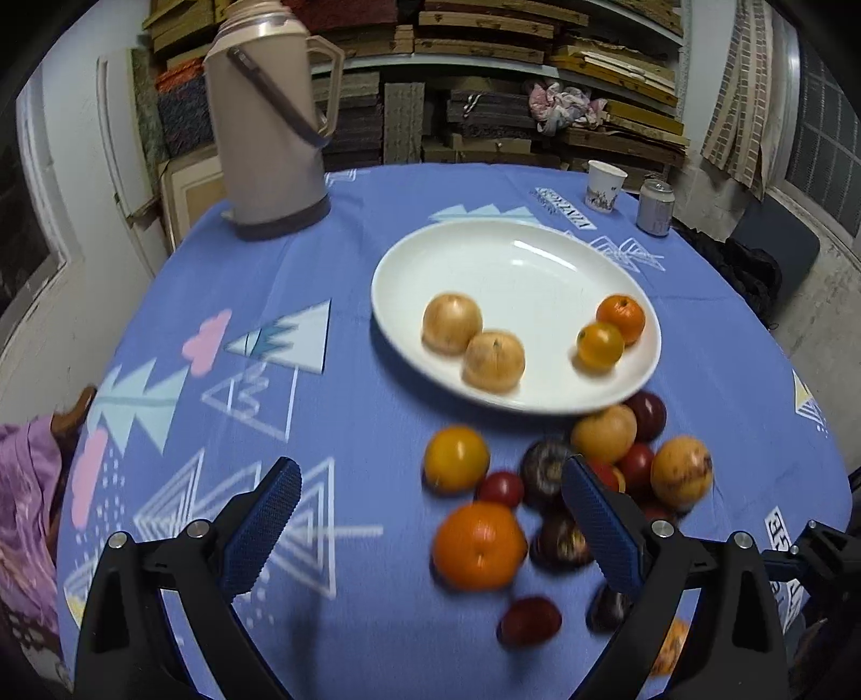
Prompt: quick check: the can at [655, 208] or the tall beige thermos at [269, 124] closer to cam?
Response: tall beige thermos

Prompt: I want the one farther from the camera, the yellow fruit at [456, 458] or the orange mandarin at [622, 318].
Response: orange mandarin

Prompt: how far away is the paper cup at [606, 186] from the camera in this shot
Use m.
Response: 0.449

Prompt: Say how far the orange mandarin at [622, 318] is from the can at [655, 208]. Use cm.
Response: 35.3

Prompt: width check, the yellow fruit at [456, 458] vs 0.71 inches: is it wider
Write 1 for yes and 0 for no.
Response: 1

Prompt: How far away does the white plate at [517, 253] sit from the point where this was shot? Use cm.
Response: 34.8

